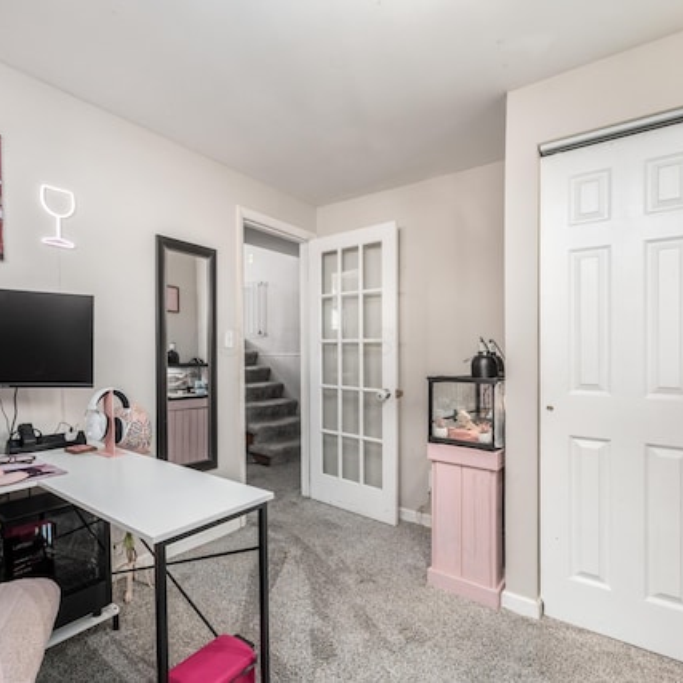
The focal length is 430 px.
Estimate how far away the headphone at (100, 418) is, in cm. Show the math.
Edges: (103, 389), (103, 443)
Real size parallel to the image plane ≈ 24.4 cm
Size in the image = 443 − 389 = 54 px
Distance = focal length × real size / size in the image = 430 × 24.4 / 54 = 194.3 cm
